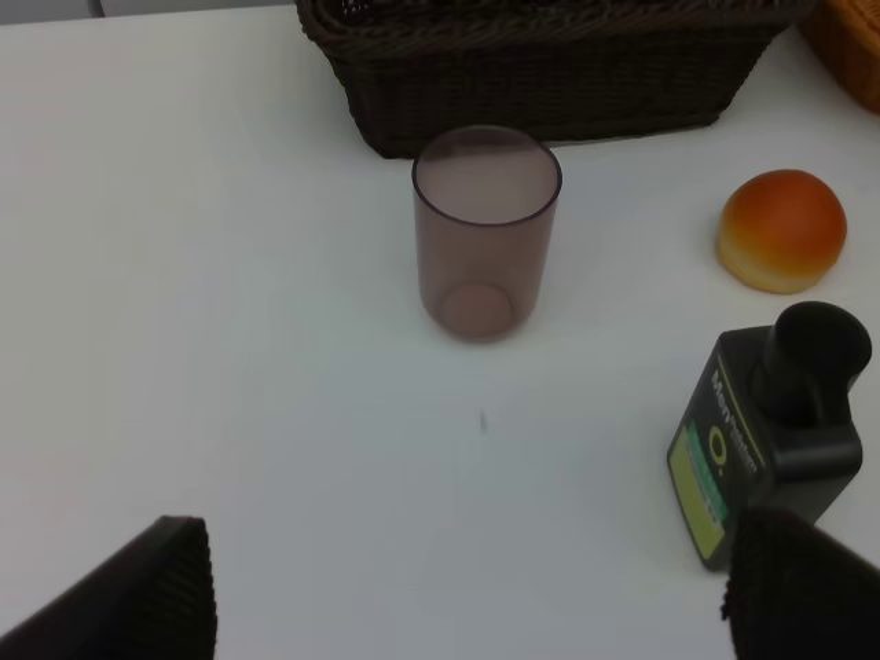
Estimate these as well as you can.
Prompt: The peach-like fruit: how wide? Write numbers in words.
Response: six centimetres

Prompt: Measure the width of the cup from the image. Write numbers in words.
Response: six centimetres

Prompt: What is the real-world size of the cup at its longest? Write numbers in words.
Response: eleven centimetres

